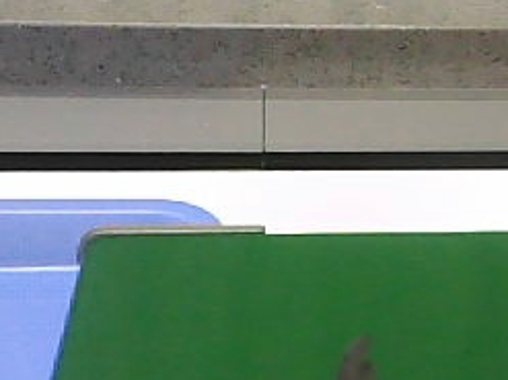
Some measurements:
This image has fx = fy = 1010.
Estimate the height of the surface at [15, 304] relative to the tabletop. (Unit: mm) 0 mm
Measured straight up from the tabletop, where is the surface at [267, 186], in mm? 0 mm
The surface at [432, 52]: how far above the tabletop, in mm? 77 mm
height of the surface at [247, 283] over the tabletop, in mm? 69 mm
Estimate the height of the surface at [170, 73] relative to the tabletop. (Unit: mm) 63 mm
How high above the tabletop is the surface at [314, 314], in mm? 69 mm
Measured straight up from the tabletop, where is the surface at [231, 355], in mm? 70 mm
